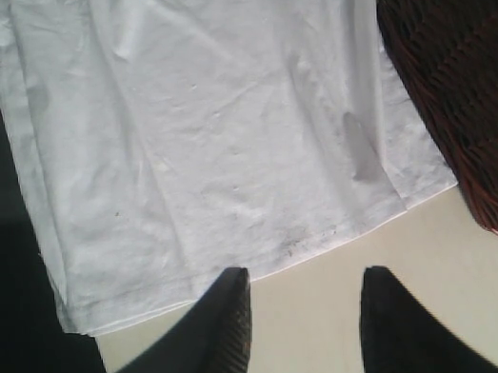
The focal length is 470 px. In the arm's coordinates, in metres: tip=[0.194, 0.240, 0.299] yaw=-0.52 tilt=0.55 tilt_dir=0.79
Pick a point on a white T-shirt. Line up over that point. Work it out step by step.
White T-shirt: pixel (218, 124)
Where the gripper would land: (244, 265)
Gap right in the image ≈ -0.028 m
Gap up in the image ≈ 0.130 m
Image right, in the arm's axes = (cos(yaw), sin(yaw)) = (cos(-0.52), sin(-0.52)) = (0.868, -0.497)
Image up, in the arm's axes = (-sin(yaw), cos(yaw)) = (0.497, 0.868)
Move = gap right × image right + gap up × image up = -0.028 × (0.868, -0.497) + 0.130 × (0.497, 0.868) = (0.040, 0.127) m
Target = tip + move = (0.194, 0.240) + (0.040, 0.127) = (0.234, 0.367) m
Distance to move = √(0.040² + 0.127²) = 0.133 m
Lined up before moving (within 0.02 m)? 0.133 ≥ 0.02, so no
